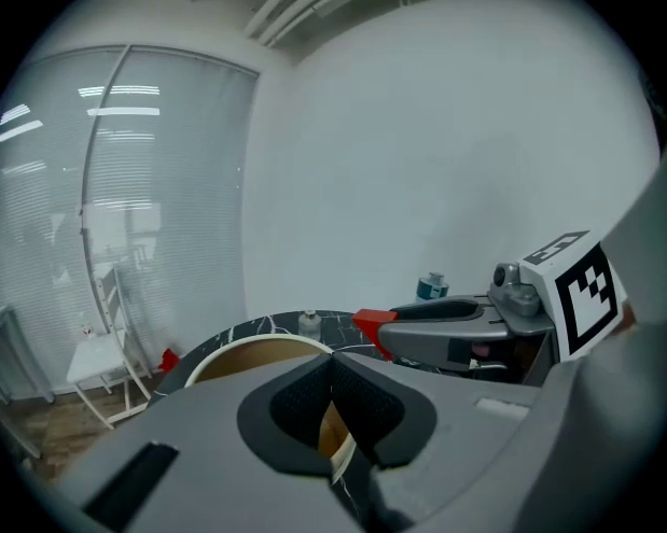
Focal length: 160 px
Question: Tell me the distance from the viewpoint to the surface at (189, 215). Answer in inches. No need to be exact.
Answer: 32 in.

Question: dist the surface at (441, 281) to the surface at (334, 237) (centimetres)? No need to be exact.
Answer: 56 cm.

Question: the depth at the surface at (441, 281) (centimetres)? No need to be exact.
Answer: 32 cm.

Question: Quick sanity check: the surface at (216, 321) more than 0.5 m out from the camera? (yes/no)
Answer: Yes.

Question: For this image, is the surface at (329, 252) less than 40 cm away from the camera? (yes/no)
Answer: No.

